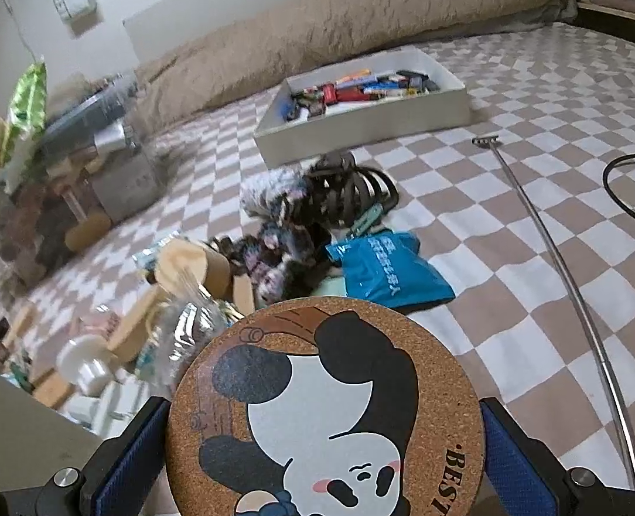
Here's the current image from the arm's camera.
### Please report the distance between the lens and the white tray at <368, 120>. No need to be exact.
Depth: 40 cm.

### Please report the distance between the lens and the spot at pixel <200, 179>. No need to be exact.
Depth: 51 cm.

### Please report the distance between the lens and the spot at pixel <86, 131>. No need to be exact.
Depth: 43 cm.

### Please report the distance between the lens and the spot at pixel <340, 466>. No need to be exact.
Depth: 8 cm.

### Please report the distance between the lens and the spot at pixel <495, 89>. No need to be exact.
Depth: 46 cm.

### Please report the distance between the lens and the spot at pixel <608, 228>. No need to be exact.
Depth: 20 cm.

